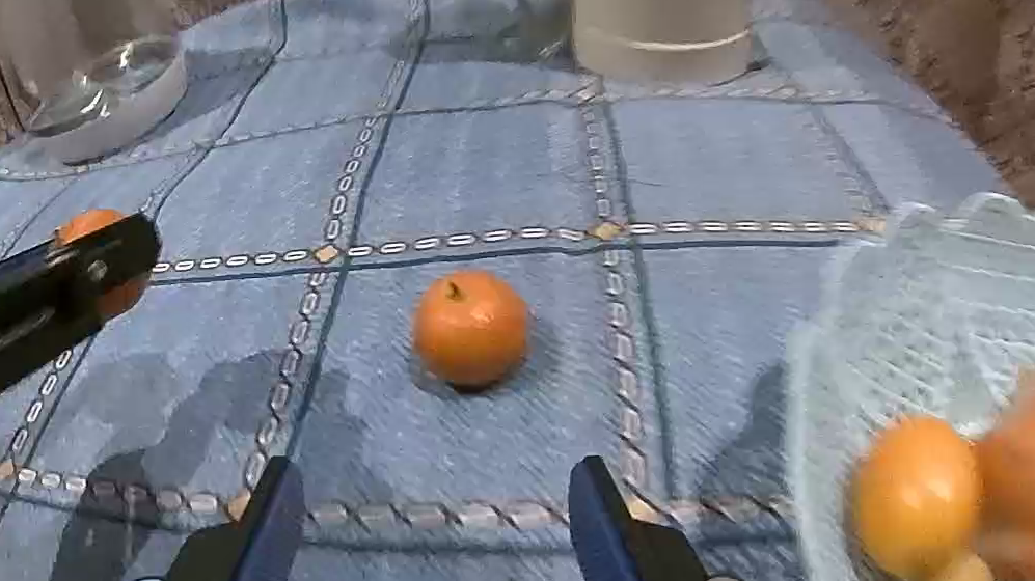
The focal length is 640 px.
To move the fruit basket at x=930, y=319 away from the middle of the image, do I slide it right or left? right
Would the fruit basket at x=930, y=319 appear on the right or left if this photo were shown unmirrored? right
